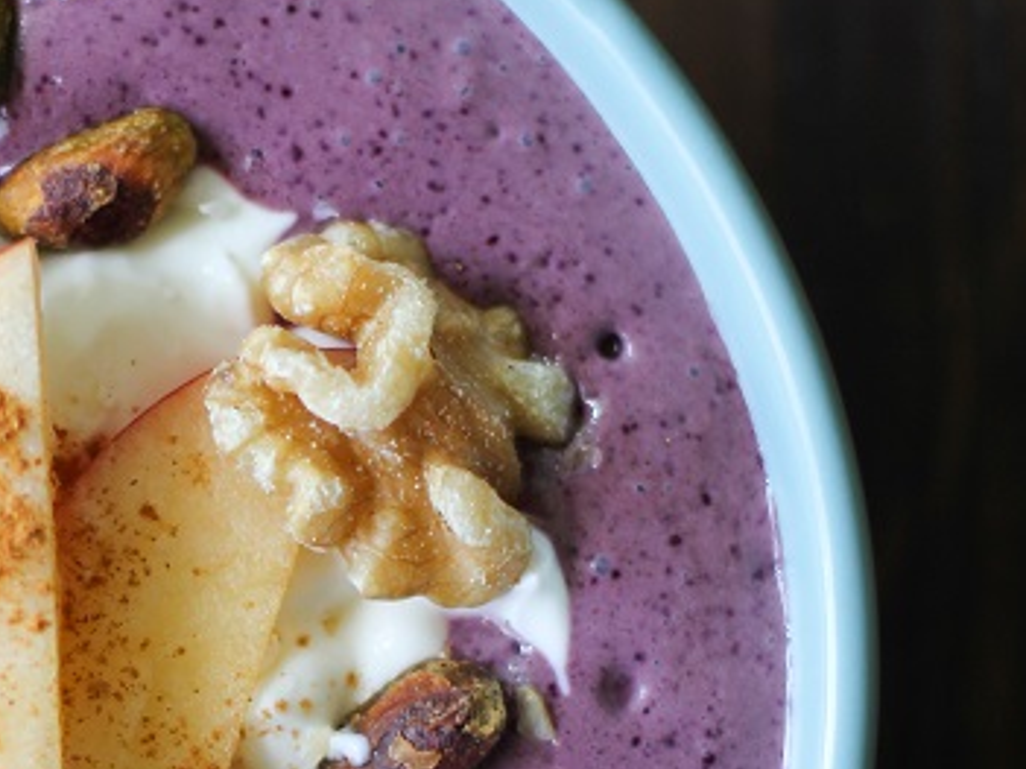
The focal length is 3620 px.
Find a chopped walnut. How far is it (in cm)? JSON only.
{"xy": [390, 416], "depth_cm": 25.4}
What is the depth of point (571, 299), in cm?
26.7
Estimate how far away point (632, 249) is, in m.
0.266
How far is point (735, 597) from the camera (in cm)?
26.6
